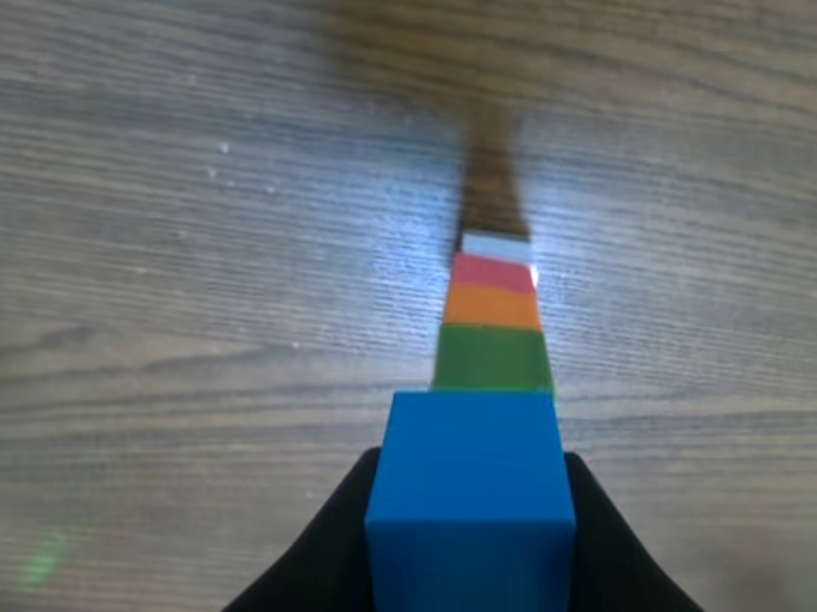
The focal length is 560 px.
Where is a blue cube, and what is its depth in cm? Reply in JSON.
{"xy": [469, 520], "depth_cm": 7.5}
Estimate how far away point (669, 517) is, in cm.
27.6
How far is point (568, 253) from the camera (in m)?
0.213
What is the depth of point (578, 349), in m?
0.232
